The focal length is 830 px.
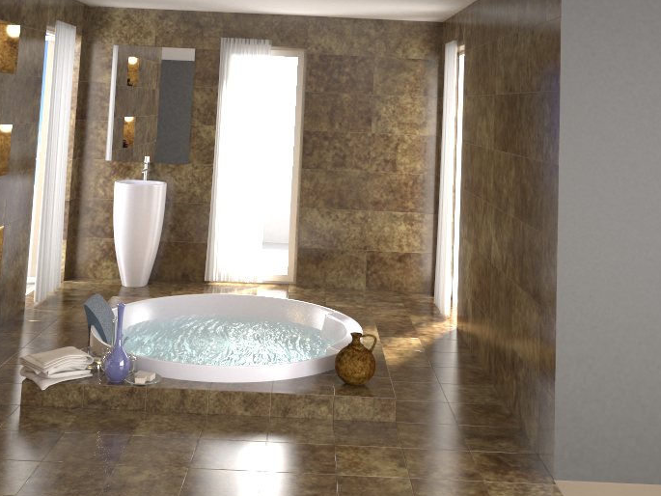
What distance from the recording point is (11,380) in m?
5.17

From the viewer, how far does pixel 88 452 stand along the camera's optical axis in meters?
4.28

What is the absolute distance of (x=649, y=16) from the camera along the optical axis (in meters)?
3.92

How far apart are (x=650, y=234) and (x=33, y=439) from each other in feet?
10.2

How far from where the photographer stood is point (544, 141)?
14.0ft

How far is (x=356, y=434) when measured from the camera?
4656 millimetres

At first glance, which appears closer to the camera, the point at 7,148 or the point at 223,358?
the point at 223,358

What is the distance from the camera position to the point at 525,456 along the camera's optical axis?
4.50 m

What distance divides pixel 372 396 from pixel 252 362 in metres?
0.94

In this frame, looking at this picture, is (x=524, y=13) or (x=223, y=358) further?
(x=223, y=358)

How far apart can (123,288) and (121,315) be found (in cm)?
288

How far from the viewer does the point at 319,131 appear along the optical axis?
777cm

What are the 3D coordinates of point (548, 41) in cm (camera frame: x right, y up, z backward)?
(111, 103, -414)

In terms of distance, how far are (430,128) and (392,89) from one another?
0.51m

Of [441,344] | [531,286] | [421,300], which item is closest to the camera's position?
[531,286]

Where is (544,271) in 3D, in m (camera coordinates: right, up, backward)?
(1.06, -0.10, -4.32)

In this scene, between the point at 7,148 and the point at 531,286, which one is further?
the point at 7,148

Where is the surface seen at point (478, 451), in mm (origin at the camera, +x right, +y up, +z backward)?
(727, -960, -4538)

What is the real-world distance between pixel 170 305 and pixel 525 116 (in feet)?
10.1

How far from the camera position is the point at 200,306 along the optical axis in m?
6.53

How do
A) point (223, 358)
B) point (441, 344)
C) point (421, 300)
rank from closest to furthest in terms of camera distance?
point (223, 358), point (441, 344), point (421, 300)

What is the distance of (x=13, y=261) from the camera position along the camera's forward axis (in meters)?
6.35

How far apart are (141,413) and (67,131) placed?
10.6ft
